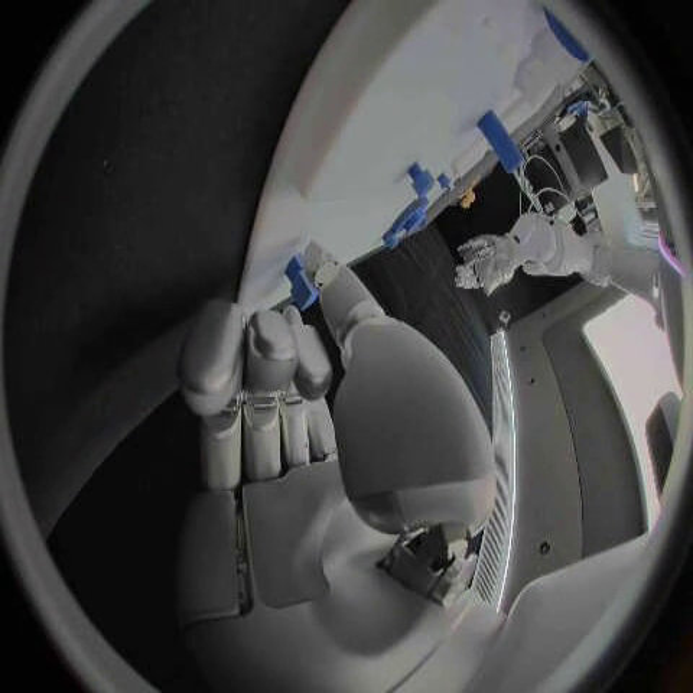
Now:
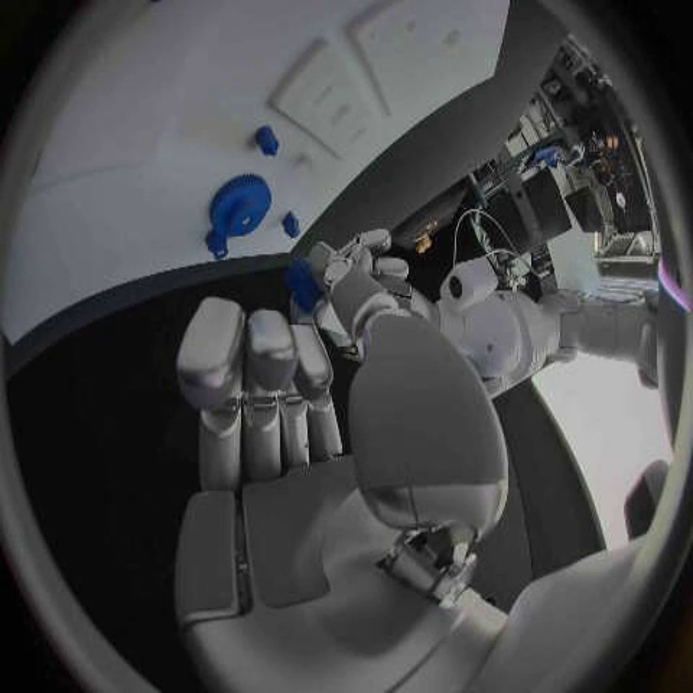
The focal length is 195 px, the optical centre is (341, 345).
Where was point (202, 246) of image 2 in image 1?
[378, 239]
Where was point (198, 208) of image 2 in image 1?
[394, 217]
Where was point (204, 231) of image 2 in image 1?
[386, 230]
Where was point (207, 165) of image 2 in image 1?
[414, 193]
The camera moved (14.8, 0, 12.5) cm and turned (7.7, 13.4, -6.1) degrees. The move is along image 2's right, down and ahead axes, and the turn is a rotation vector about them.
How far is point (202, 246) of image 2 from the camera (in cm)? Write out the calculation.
Same point in image 1: (378, 239)
Lens distortion: too large to triangulate
Depth by eye ≈ 16.6 cm
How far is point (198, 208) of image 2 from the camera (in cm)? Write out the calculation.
Same point in image 1: (394, 217)
Lens distortion: too large to triangulate
Depth by eye ≈ 12.5 cm
